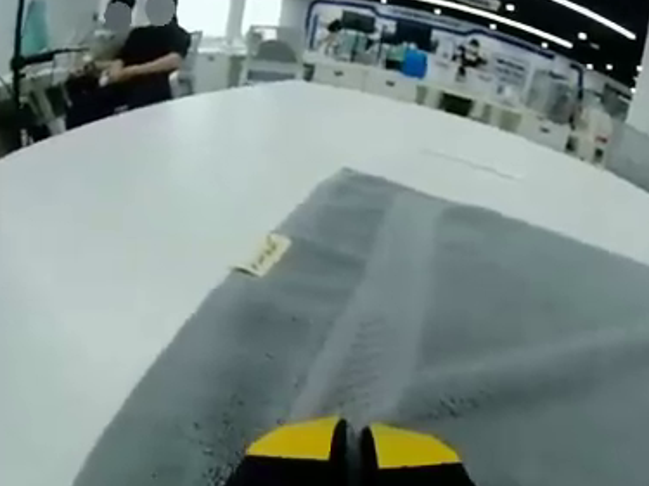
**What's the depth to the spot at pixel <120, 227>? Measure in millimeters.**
Around 217 mm.

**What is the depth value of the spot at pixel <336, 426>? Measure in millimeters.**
Around 100 mm.

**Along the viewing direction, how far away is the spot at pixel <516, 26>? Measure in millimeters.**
Around 4653 mm.

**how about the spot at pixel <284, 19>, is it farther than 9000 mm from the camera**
No.

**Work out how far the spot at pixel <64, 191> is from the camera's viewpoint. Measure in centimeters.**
Around 25.5 cm.

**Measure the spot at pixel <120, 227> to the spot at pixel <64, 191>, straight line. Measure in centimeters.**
Around 10.2 cm.

